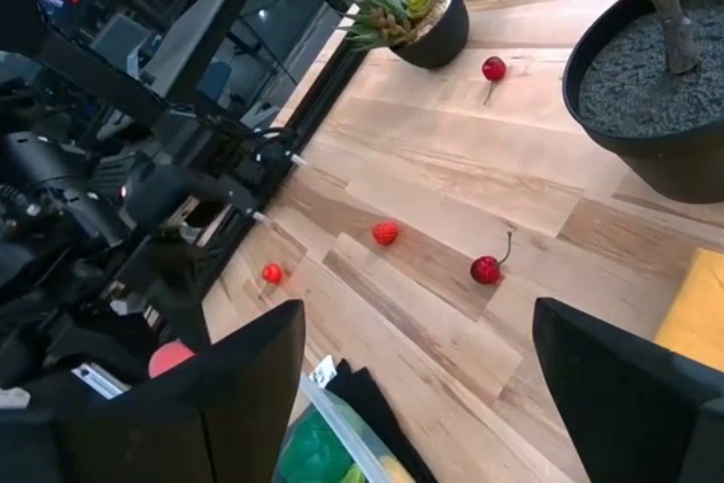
- Relative to where the big pot at (704, 165) is, is the small red berry at (385, 230) closer to the lens or farther from it?
A: farther B: closer
- A
- The small red berry at (385, 230) is the target. Which way does the big pot at (704, 165) have to move in the image to reach it, right or left?
A: right B: left
- B
- Which vertical direction in the image leads the gripper away from the big pot at (704, 165)?
A: up B: down
- B
